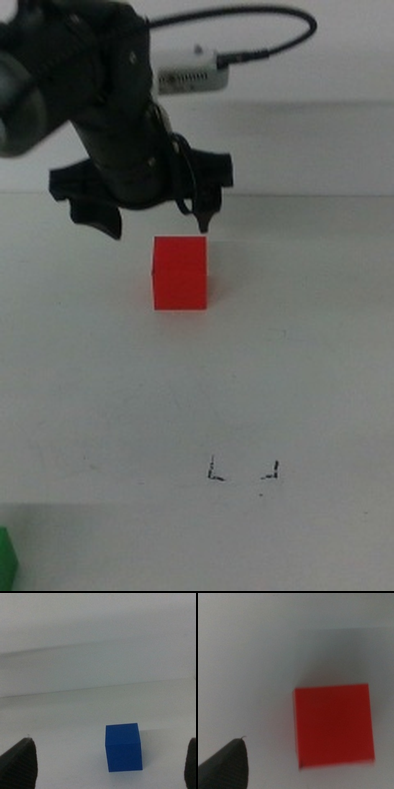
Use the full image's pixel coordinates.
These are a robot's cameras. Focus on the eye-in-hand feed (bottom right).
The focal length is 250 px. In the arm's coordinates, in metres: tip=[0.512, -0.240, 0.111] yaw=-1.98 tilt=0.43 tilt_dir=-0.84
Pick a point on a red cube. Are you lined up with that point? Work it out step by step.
Red cube: at (332, 726)
Where the gripper would land: (309, 739)
Error right in the picture ≈ 0.016 m
Error up in the picture ≈ 0.008 m
Picture right, in the arm's axes = (cos(yaw), sin(yaw)) = (cos(-1.98), sin(-1.98)) = (-0.398, -0.917)
Picture up, in the arm's axes = (-sin(yaw), cos(yaw)) = (0.917, -0.398)
Move = error right · picture right + error up · picture up = 0.016 · (-0.398, -0.917) + 0.008 · (0.917, -0.398) = (0.001, -0.018) m
Target = tip + move = (0.512, -0.240) + (0.001, -0.018) = (0.513, -0.258) m
Length of the move = √(0.001² + (-0.018)²) = 0.018 m
Lined up (within 0.02 m)? 0.018 < 0.02, so yes
